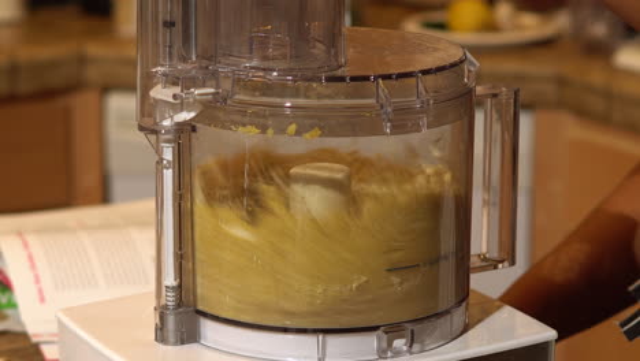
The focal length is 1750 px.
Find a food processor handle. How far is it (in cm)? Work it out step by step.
Pixel: (498, 178)
Endpoints: (495, 268), (502, 88)
Size in the image = √((502 − 495)² + (268 − 88)²) = 180 px
Actual size ≈ 11.7 cm
Distance from the camera = focal length × actual size / size in the image = 1750 × 11.7 / 180 = 113.8 cm
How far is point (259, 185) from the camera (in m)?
1.053
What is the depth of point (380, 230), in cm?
105.8
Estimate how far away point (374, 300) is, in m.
1.069
